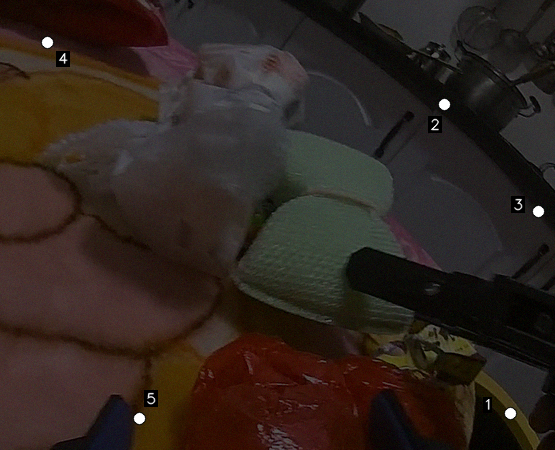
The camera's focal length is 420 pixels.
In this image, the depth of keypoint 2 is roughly 81.8 centimeters.
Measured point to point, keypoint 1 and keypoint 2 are 62.0 centimeters apart.
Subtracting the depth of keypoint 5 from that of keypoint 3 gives 62.5 centimeters.
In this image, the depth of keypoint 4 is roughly 30.8 centimeters.
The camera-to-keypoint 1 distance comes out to 43.2 centimeters.
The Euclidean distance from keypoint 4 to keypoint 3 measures 85.4 centimeters.
